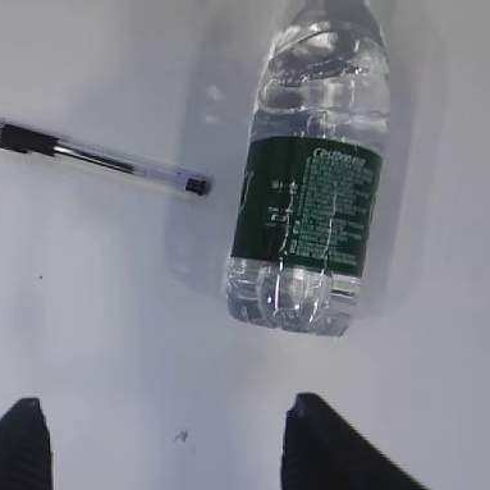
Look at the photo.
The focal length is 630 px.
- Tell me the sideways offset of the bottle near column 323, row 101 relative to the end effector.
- 7.2 cm right
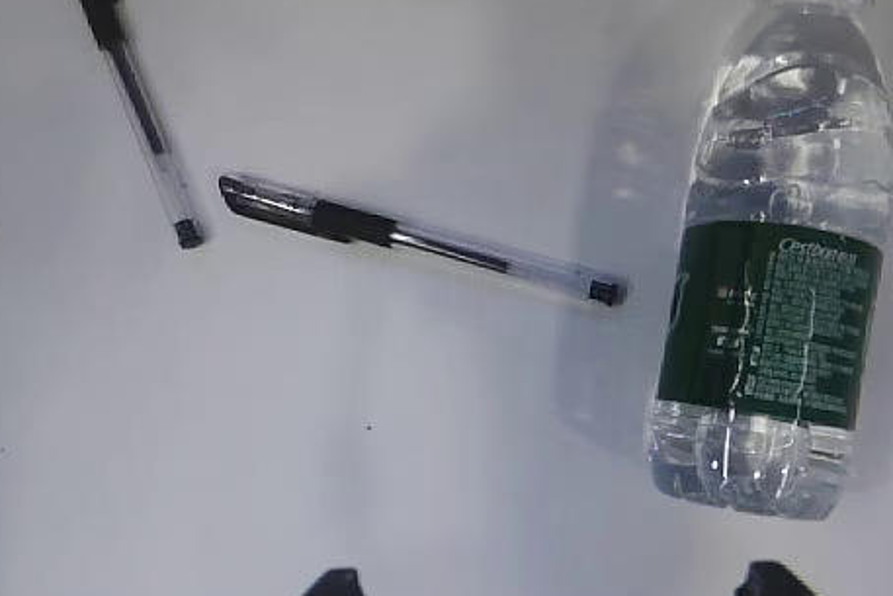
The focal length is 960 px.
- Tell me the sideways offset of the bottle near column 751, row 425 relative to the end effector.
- 6.1 cm right
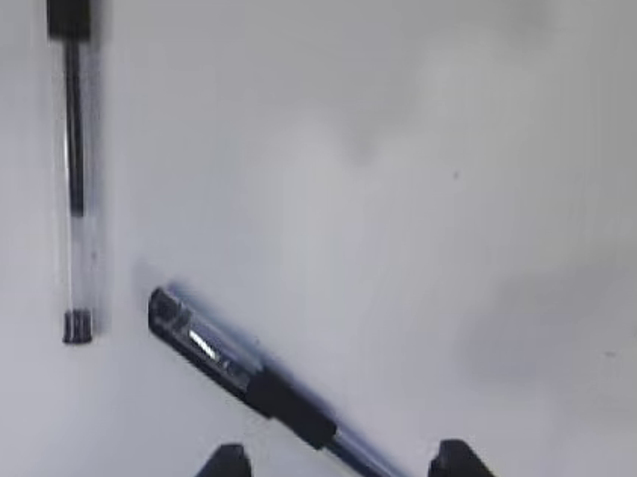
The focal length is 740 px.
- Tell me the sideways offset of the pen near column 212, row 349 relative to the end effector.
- 3.4 cm left
